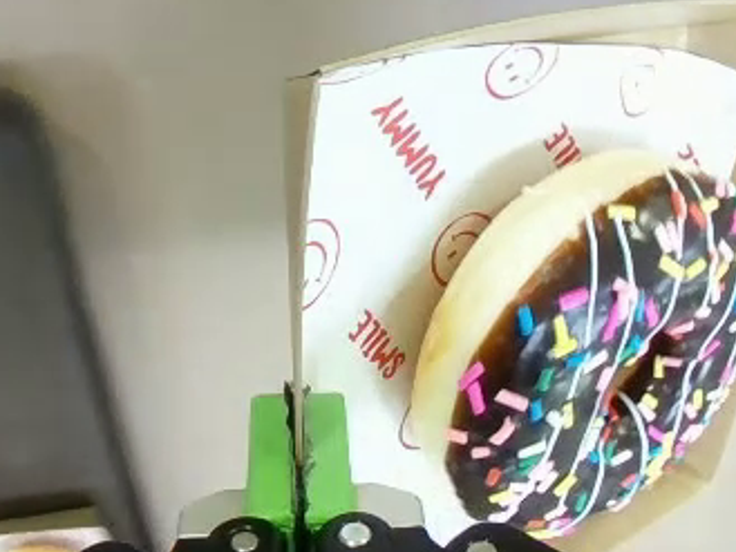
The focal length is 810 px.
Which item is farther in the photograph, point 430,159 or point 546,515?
point 546,515

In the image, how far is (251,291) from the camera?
39.6 centimetres

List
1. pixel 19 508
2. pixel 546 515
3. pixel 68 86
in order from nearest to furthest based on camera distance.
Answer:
pixel 546 515, pixel 68 86, pixel 19 508

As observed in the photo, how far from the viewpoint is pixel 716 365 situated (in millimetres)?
178

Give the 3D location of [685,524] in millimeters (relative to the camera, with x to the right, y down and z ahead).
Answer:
(228, 180, 533)

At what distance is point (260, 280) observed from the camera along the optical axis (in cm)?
39.4

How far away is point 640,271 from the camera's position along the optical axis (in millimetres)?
153

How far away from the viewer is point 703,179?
0.16m

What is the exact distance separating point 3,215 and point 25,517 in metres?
0.18

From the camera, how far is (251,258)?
38.9 centimetres

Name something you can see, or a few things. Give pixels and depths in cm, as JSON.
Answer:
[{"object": "sprinkled chocolate donut", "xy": [609, 343], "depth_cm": 15.4}, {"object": "held box", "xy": [363, 126], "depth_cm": 13.2}]

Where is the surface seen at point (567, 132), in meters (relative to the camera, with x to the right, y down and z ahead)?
(0.039, -0.027, 0.155)

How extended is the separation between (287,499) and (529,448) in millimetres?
59

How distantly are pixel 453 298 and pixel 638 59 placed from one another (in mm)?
62

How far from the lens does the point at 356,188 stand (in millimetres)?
137

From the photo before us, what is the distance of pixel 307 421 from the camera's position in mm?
131

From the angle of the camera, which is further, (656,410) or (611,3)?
(611,3)

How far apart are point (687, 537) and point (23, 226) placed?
48.5 centimetres
